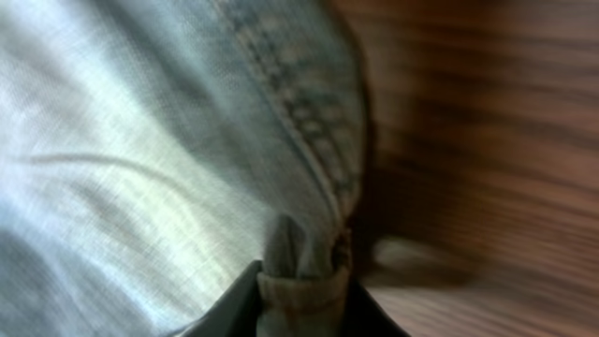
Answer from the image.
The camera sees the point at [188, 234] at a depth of 11.9 centimeters.
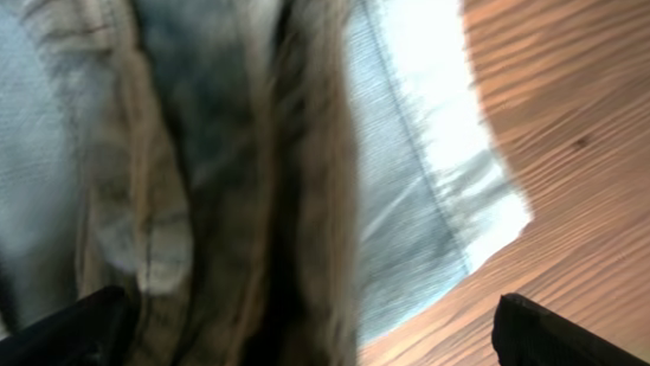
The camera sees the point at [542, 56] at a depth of 19.6 centimeters.
